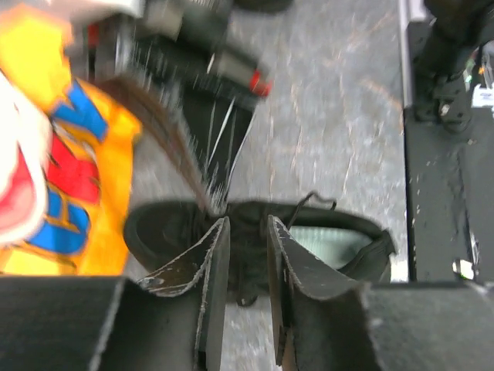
- my fingertips and the shoe at pixel (158, 227), less than 9.3cm apart? Answer yes or no.
- No.
